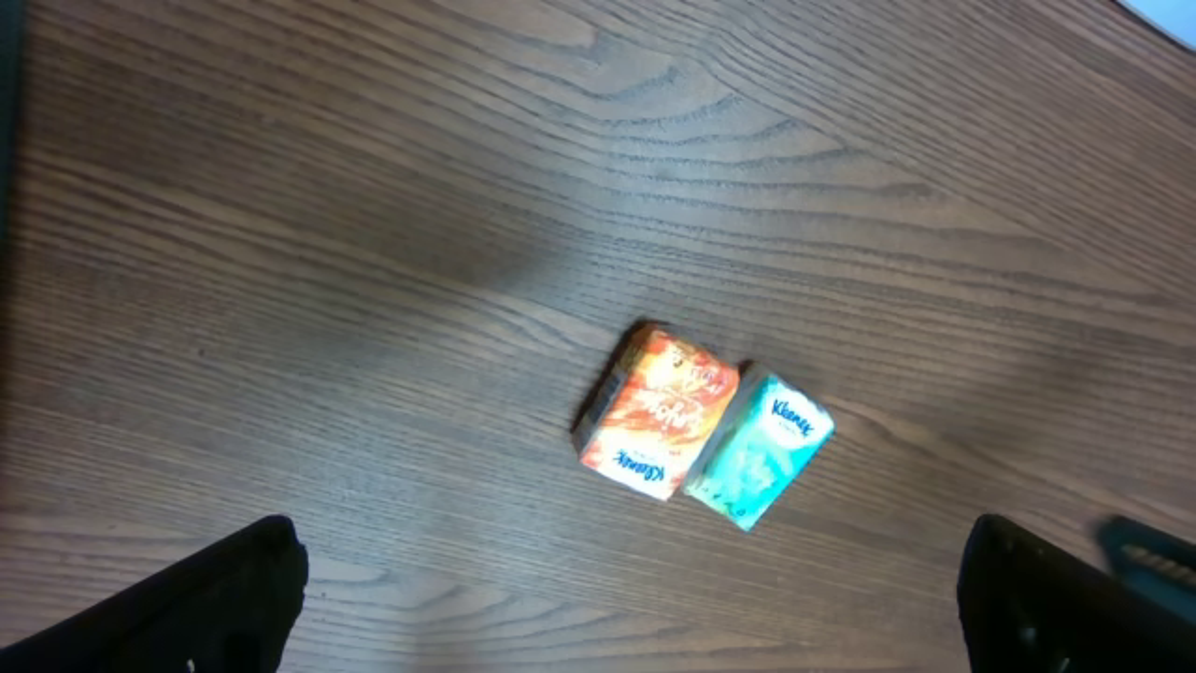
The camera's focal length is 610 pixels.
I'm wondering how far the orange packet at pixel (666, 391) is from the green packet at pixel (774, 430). My estimate is 0.06 m.
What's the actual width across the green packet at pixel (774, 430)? Around 0.05 m, I'd say.
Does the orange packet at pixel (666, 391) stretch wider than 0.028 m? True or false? true
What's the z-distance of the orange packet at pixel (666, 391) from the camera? It's 0.28 m away.
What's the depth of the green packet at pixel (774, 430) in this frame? Depth: 0.30 m.
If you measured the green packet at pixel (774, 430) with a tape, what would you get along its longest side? I make the green packet at pixel (774, 430) about 0.07 m.
